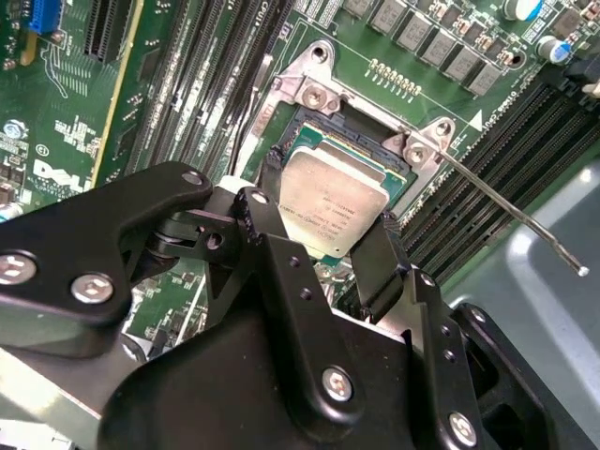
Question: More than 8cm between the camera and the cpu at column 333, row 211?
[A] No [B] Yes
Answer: B

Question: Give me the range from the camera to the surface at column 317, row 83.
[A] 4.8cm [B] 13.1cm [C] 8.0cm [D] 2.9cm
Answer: B

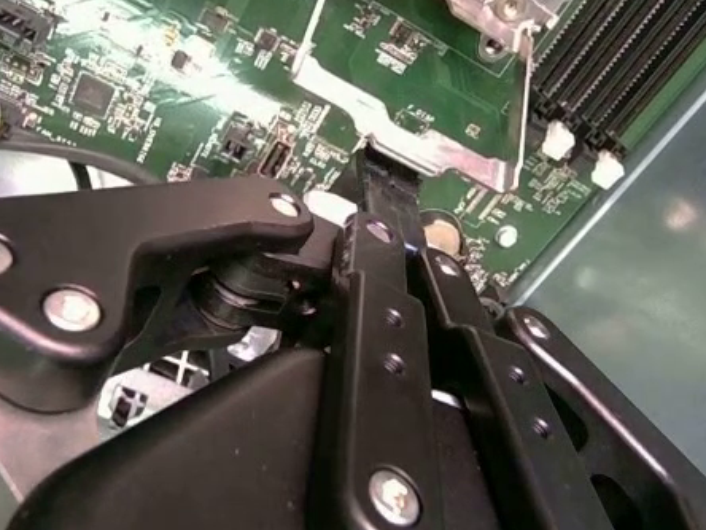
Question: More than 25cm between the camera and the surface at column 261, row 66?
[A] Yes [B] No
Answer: B

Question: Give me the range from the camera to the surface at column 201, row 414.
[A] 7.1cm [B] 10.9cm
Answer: A

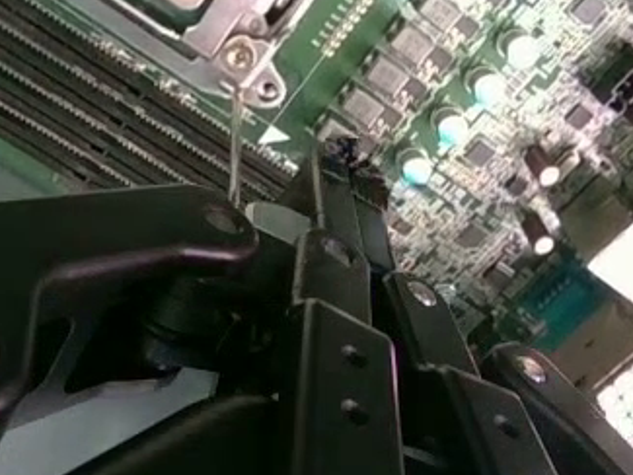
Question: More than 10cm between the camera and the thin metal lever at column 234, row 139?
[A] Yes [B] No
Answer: A

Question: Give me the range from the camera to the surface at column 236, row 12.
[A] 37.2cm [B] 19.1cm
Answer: B

